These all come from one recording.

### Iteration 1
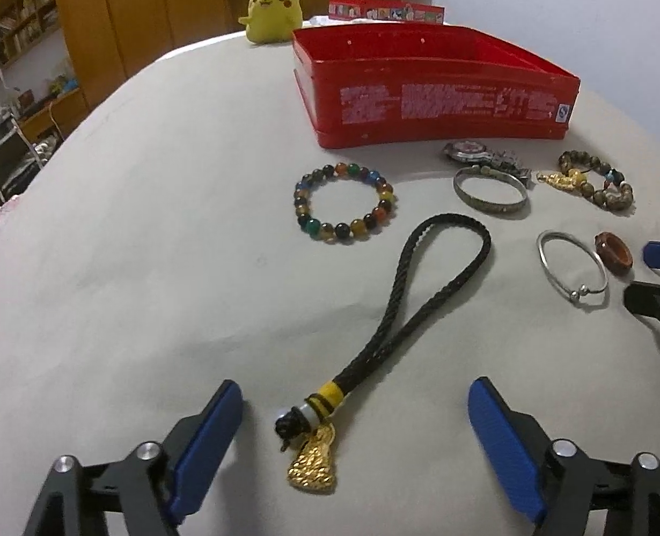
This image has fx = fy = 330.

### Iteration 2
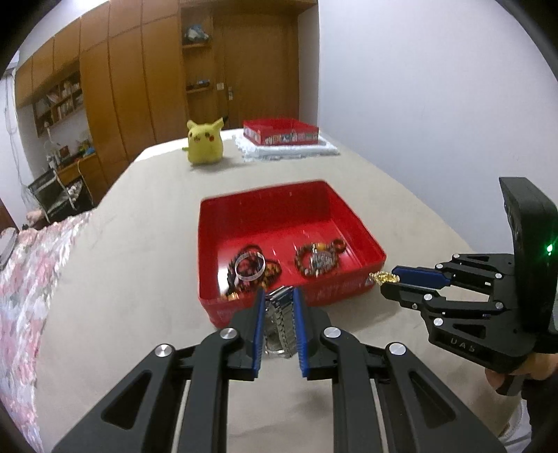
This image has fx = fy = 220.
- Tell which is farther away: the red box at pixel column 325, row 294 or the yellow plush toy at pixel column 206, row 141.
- the yellow plush toy
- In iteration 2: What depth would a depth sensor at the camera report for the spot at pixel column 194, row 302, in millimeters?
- around 292 millimetres
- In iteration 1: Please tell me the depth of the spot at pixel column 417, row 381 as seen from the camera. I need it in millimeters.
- around 115 millimetres
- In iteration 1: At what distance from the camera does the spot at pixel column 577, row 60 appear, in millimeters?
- around 809 millimetres
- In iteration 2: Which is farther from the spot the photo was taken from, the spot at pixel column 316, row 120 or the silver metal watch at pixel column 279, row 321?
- the spot at pixel column 316, row 120
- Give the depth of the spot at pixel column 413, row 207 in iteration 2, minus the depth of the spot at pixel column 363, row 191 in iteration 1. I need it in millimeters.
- 287 millimetres
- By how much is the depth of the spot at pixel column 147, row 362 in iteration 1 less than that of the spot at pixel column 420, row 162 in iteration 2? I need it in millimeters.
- 846 millimetres
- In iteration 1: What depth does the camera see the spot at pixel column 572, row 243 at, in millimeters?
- around 155 millimetres
